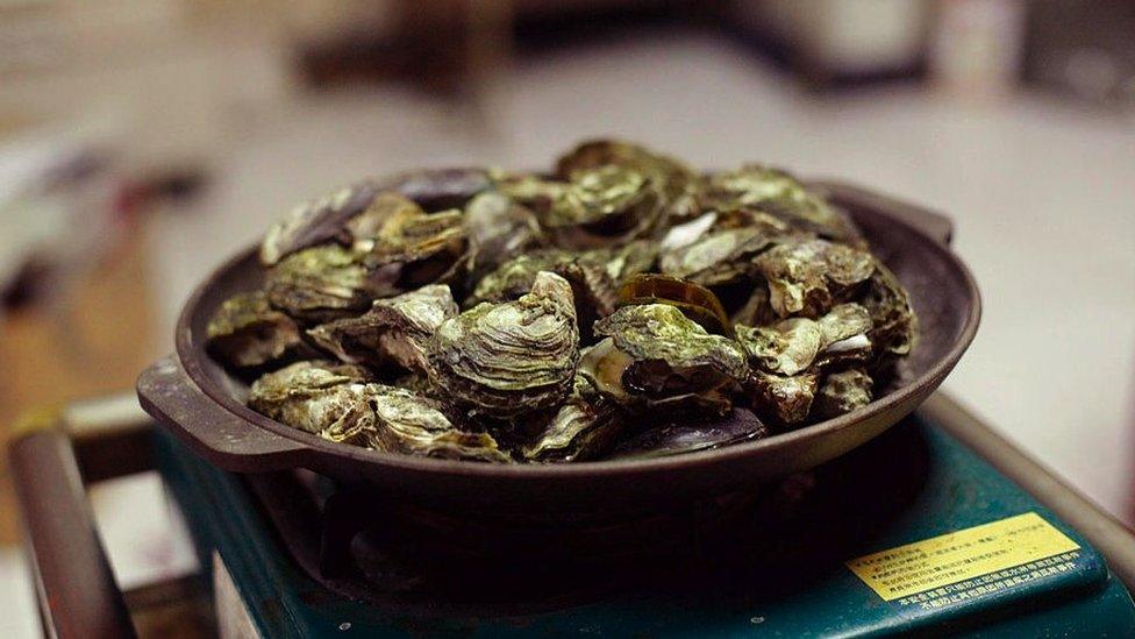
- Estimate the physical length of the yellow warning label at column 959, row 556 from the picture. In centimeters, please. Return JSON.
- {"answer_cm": 7.9}
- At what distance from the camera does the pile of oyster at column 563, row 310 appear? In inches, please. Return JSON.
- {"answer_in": 27.3}
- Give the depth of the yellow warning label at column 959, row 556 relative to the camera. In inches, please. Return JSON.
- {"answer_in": 27.3}
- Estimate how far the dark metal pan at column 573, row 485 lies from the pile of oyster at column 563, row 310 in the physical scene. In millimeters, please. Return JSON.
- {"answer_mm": 90}
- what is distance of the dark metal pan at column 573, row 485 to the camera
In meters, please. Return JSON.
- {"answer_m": 0.626}
